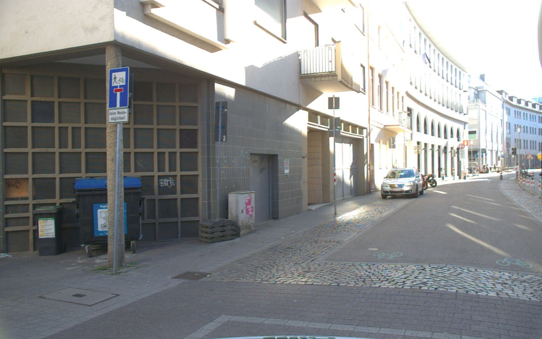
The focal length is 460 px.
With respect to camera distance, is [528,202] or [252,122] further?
[528,202]

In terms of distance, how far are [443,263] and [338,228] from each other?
4.95 m

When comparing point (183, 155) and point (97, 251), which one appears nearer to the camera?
point (97, 251)

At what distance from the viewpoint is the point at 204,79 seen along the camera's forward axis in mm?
10547

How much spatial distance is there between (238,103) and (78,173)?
4.15 metres

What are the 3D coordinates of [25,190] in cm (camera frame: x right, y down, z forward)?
(-515, 47, 938)

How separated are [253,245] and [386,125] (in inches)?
889

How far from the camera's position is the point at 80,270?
7666mm

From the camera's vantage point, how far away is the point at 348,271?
6.76 metres

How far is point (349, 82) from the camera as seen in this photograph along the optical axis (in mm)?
16077

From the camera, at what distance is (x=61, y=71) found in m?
9.51

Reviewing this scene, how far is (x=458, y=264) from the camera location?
274 inches

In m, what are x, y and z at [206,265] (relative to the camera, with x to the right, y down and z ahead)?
(-1.21, 1.64, 7.99)

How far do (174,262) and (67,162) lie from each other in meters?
3.42

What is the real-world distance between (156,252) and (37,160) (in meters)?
3.11

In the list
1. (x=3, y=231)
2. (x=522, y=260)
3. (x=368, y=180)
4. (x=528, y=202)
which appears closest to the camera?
(x=522, y=260)

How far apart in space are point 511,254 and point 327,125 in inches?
467

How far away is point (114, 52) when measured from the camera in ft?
25.1

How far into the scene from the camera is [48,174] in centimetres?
943

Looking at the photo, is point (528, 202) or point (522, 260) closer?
point (522, 260)

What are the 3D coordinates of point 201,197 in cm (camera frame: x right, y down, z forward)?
(-172, 67, 1058)

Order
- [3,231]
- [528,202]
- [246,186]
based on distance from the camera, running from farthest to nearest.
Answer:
[528,202] > [246,186] > [3,231]

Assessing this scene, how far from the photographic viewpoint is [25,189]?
9378 mm
